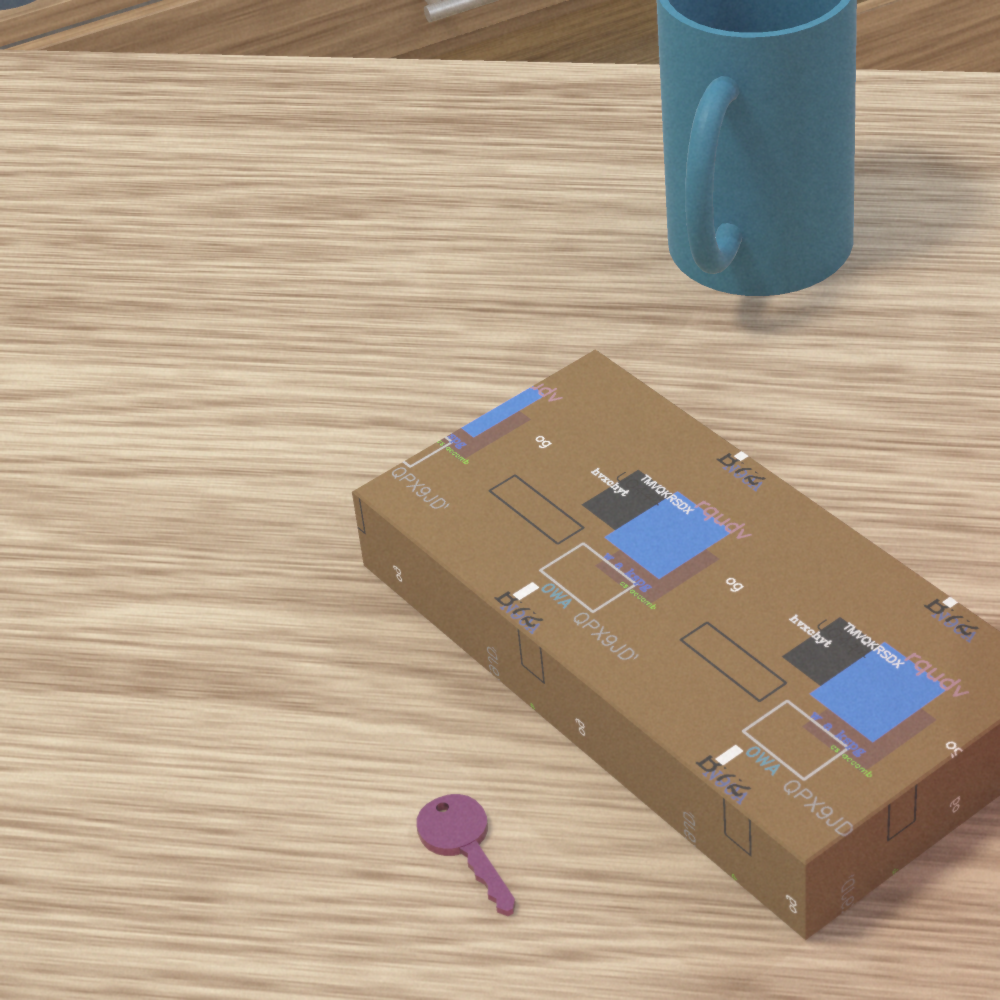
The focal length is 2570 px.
From the camera's point of view, which is nearer: the mug near column 758, row 140 or the key near column 464, row 840?
=> Measured from the camera, the closer of the mug near column 758, row 140 and the key near column 464, row 840 is the key.
Tell me the distance between the camera and the point at column 562, row 722. Round it.
=> The scene depth at the point at column 562, row 722 is 81cm.
Guess how far the box near column 699, row 633 is from the lens. Round it.
=> The camera sees the box near column 699, row 633 at a depth of 80cm.
The point at column 251, row 984 or the point at column 747, row 193: which one is nearer the camera?
=> Comparing the point at column 251, row 984 with the point at column 747, row 193, the nearer to the camera is the point at column 251, row 984.
Need to know the nearer one: the point at column 757, row 469 or the point at column 642, row 70.
=> When the point at column 757, row 469 and the point at column 642, row 70 are compared by distance to the camera, the closer is the point at column 757, row 469.
Give me the depth of the point at column 861, row 201. Round it.
=> The point at column 861, row 201 is at a depth of 102cm.
What is the distance between the camera and the point at column 348, row 98? Round it.
=> Along the camera's viewing axis, the point at column 348, row 98 is 110cm out.
